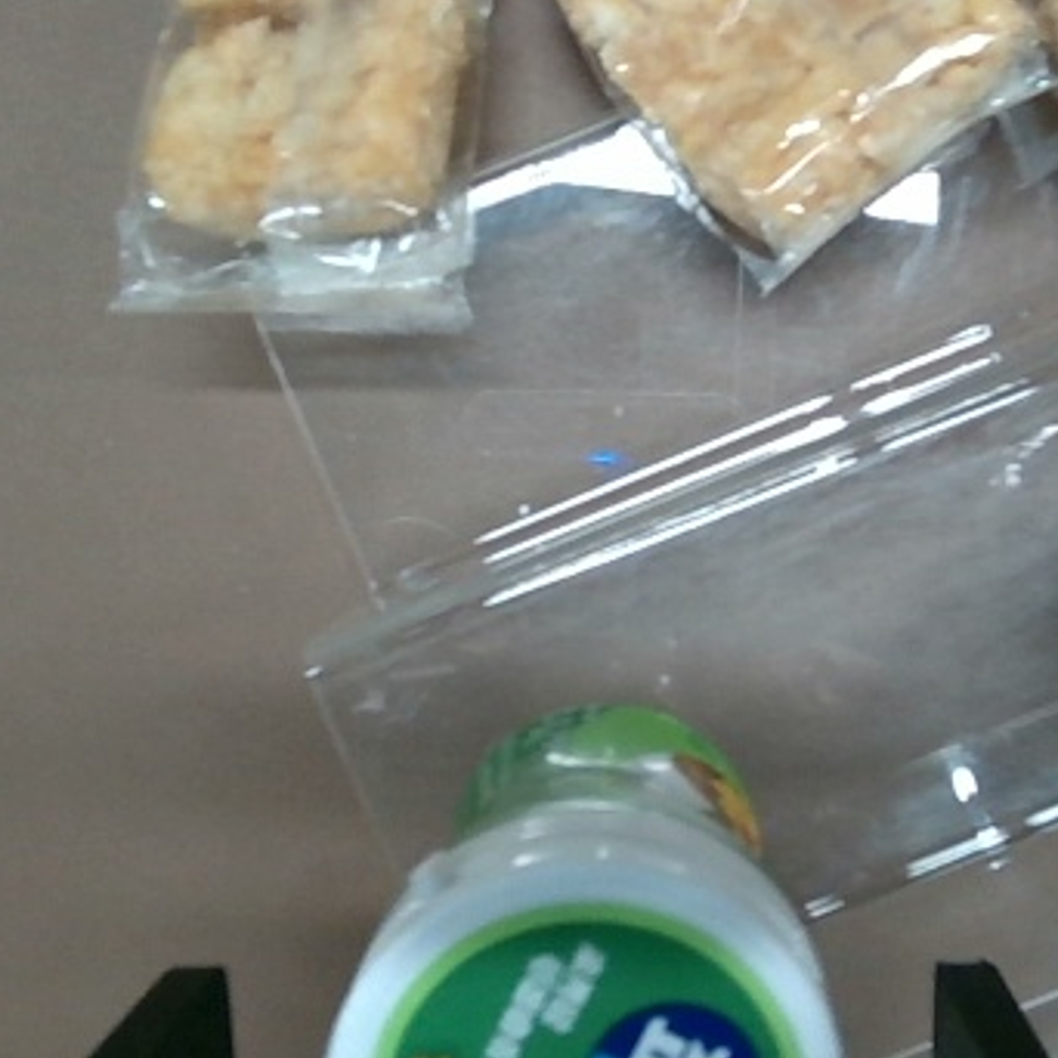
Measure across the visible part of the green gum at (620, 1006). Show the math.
Actual size ≈ 5.0 cm
Edges: (341, 1006), (830, 1006)
Size in the image = 830 − 341 = 489 px
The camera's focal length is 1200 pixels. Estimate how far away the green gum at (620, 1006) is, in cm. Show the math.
Depth = focal length × actual size ÷ size in the image = 1200 × 5.0 ÷ 489 = 12.3 cm
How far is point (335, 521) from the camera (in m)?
0.285
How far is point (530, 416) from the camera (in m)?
0.282
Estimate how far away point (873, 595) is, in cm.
21.2
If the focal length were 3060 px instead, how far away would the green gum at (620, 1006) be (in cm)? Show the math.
Depth = focal length × actual size ÷ size in the image = 3060 × 5.0 ÷ 489 = 31.3 cm
